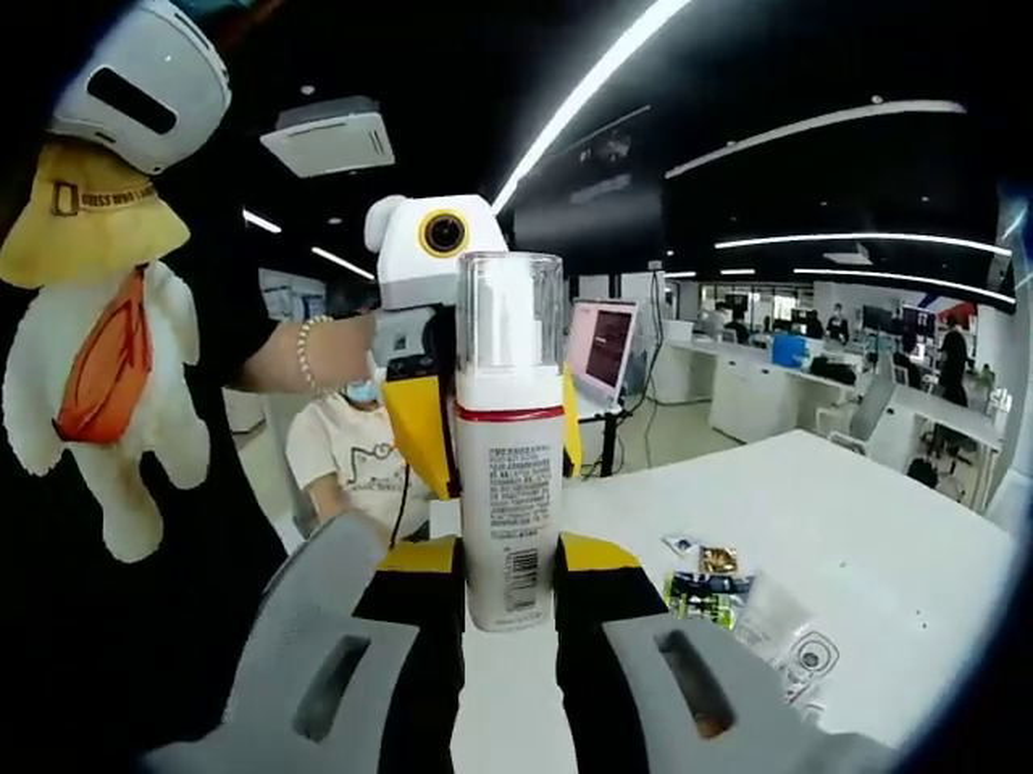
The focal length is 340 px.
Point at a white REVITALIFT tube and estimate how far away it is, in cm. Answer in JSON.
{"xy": [510, 291], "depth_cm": 8.2}
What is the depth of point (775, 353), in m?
2.117
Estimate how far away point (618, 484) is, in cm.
67.3
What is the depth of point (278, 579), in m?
0.194
